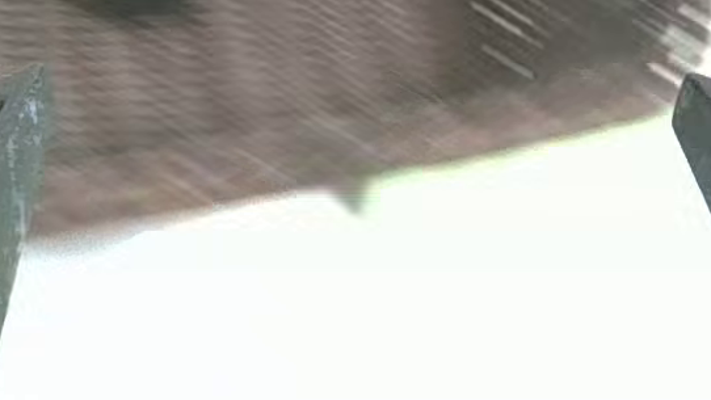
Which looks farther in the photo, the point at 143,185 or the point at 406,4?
the point at 406,4

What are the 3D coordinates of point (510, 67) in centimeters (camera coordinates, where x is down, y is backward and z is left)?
(-4.6, -29.2, -5.3)

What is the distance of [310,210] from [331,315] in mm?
37

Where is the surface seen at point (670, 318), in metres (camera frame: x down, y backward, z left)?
(0.040, -0.301, -0.107)

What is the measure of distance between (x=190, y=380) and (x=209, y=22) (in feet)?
0.413

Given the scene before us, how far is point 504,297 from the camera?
0.296m

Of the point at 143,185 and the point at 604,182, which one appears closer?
the point at 143,185

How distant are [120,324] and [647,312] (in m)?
0.178

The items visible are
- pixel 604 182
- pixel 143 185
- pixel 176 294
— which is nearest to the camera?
pixel 143 185

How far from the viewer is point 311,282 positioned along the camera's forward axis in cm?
29.1

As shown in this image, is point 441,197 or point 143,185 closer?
point 143,185

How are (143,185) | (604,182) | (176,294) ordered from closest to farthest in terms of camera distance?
(143,185) < (176,294) < (604,182)

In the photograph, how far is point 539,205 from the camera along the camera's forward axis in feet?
1.006

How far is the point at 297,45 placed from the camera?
1.003ft

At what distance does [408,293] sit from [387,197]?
0.111 feet

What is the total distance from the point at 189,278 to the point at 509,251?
0.362ft

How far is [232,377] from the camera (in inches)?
11.00

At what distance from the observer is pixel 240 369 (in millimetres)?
281

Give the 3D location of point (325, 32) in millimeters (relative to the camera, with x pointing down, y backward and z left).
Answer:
(-62, -309, 11)

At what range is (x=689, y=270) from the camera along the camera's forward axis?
307 millimetres

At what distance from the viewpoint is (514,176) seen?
308mm

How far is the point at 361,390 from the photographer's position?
0.283 meters
